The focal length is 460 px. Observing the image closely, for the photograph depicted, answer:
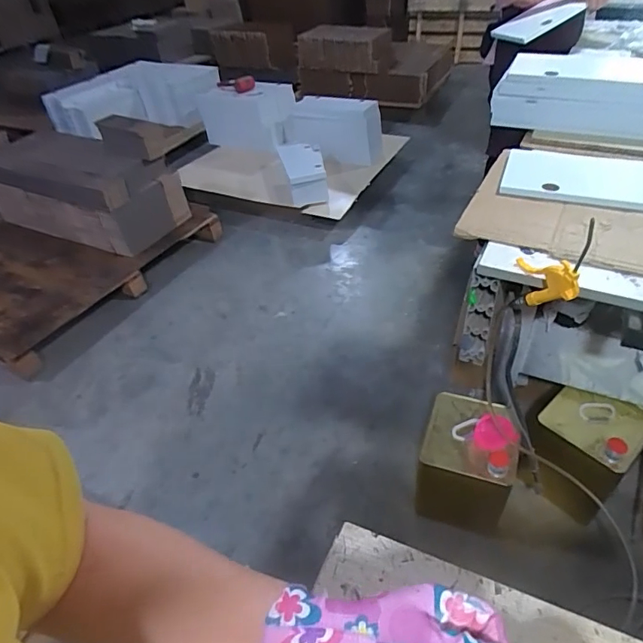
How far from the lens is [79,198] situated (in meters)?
2.467

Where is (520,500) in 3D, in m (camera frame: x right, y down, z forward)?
(0.611, 0.554, 1.361)

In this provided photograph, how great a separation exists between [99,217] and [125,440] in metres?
1.238

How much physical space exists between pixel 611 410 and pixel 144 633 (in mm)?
1256

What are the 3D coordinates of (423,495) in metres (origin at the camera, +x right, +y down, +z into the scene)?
(0.265, 0.451, 1.163)

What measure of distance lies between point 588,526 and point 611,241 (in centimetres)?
89.1

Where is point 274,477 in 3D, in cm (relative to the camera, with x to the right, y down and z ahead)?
(-15.3, 52.1, 153.1)

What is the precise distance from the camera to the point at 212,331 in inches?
83.43

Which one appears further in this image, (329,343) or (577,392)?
(329,343)

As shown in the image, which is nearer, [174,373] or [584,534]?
[584,534]

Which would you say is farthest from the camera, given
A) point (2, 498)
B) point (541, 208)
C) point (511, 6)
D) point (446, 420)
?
point (511, 6)

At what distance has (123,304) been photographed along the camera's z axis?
2.493 metres

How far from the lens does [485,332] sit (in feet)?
2.949

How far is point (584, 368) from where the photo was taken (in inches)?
46.53

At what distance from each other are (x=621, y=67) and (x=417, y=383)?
3.721ft

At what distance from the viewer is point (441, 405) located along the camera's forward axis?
4.169 ft

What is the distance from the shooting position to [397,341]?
195.8cm

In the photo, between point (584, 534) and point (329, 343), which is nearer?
point (584, 534)

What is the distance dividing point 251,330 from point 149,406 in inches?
19.94

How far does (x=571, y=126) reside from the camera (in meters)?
1.142

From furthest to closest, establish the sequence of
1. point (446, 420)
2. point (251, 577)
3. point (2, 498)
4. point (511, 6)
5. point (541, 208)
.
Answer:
point (511, 6) > point (446, 420) > point (541, 208) > point (251, 577) > point (2, 498)

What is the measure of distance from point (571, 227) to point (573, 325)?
38.1 centimetres

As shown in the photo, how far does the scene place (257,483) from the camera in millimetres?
1538
